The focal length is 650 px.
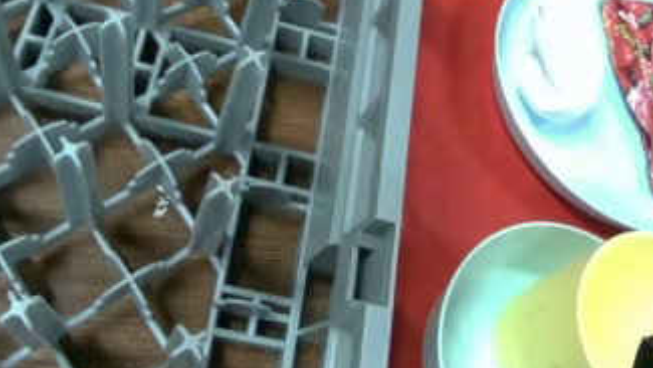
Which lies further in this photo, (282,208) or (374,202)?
(282,208)

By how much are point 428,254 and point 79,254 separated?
16.8 cm

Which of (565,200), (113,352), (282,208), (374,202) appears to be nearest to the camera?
(374,202)

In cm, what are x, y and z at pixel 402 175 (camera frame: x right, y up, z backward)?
(2.7, 0.3, -23.3)

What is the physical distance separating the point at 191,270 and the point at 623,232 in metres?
0.239

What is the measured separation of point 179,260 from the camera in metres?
0.289

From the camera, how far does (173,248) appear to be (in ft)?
0.990

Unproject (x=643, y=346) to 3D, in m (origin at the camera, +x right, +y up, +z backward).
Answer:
(0.044, -0.023, -0.093)

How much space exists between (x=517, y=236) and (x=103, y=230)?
0.189 metres

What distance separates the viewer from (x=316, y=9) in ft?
1.093

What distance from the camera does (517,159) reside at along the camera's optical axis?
36.8 cm

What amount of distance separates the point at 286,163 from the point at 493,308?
12.4cm

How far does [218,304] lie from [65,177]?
0.089 m

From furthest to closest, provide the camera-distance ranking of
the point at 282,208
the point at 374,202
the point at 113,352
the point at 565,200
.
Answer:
the point at 565,200
the point at 282,208
the point at 113,352
the point at 374,202

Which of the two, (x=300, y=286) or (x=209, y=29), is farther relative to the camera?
(x=209, y=29)

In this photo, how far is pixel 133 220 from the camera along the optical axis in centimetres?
30.1

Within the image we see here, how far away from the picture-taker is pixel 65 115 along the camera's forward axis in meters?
0.305

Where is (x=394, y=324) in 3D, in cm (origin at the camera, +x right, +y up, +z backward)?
(3.3, -6.7, -31.8)

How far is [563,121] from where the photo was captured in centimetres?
37.3

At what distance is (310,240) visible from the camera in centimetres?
29.7

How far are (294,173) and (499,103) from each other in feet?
0.417

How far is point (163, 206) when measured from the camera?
307mm

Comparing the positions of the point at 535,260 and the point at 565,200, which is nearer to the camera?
the point at 535,260
